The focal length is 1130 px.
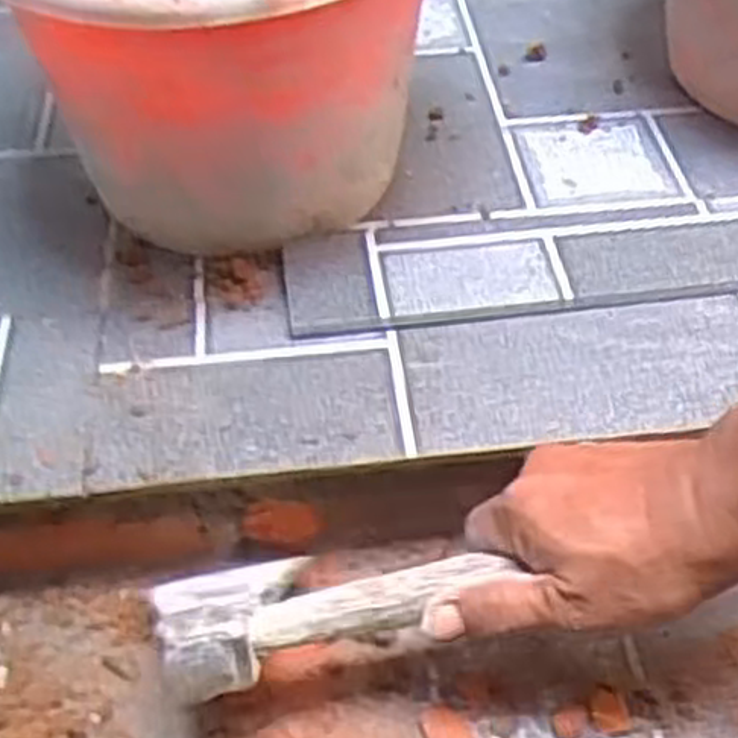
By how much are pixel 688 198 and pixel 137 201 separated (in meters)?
0.329

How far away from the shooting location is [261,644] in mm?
495

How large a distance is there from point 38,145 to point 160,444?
0.921 feet

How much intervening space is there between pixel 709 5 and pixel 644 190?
0.411ft

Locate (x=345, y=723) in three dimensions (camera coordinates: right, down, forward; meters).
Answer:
(-0.010, 0.164, 0.538)

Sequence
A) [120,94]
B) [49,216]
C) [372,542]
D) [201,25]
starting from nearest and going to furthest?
[201,25] < [120,94] < [372,542] < [49,216]

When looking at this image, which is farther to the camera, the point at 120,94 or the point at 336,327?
the point at 336,327

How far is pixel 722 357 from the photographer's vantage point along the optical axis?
58.6cm

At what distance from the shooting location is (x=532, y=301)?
2.005 feet

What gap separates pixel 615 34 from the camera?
83.6 centimetres

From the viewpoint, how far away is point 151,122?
55.7 cm

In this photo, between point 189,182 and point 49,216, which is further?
point 49,216

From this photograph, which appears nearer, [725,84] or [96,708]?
[96,708]

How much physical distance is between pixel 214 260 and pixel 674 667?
324mm

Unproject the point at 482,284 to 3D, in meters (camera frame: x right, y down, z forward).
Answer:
(0.062, -0.046, 0.613)

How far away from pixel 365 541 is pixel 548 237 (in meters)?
0.200

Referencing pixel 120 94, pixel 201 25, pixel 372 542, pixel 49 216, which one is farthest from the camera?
pixel 49 216

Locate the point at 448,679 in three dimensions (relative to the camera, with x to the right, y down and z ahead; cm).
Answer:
(3.9, 14.9, 55.3)

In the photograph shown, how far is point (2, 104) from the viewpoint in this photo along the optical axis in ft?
2.559

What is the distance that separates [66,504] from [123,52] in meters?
0.214

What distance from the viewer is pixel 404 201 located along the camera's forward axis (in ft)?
2.255

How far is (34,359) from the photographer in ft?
1.978

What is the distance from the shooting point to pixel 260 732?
1.770 ft
